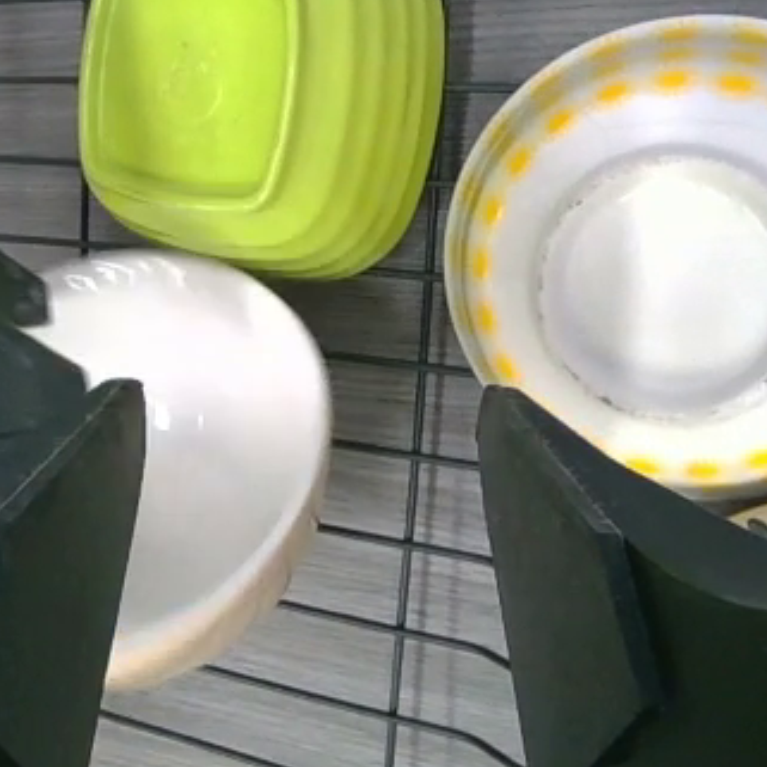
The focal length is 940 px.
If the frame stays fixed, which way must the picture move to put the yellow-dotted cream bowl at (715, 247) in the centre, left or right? left
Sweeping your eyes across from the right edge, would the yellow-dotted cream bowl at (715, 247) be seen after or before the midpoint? before
